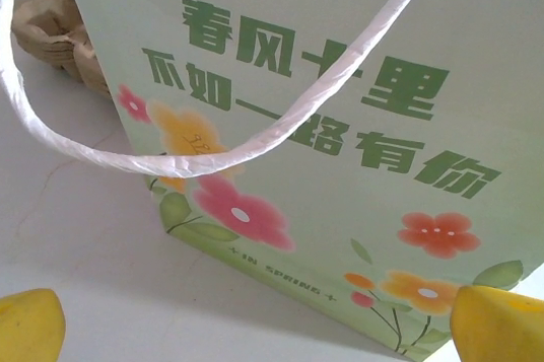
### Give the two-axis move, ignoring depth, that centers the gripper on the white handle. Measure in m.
left: 0.016 m and up: 0.037 m

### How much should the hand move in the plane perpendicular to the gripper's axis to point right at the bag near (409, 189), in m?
right: 0.055 m and up: 0.001 m

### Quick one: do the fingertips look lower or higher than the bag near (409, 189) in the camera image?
lower

